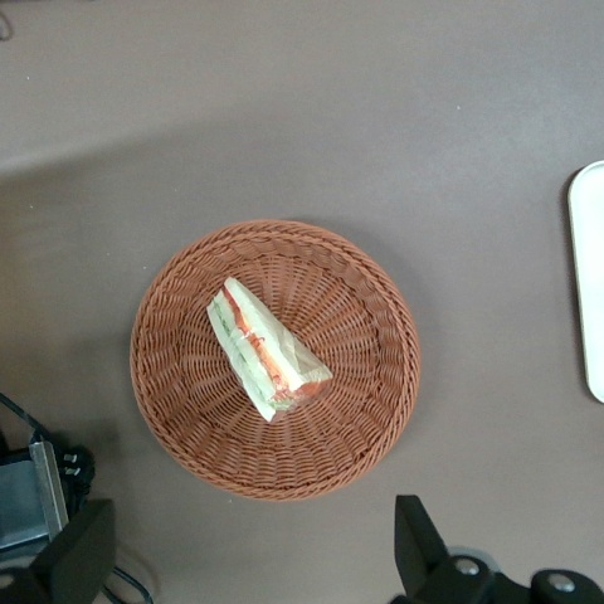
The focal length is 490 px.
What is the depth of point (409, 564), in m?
0.131
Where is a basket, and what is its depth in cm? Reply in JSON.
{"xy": [347, 441], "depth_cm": 53.0}
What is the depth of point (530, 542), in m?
0.576
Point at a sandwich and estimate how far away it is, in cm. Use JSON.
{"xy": [262, 351], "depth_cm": 44.2}
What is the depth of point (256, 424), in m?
0.546
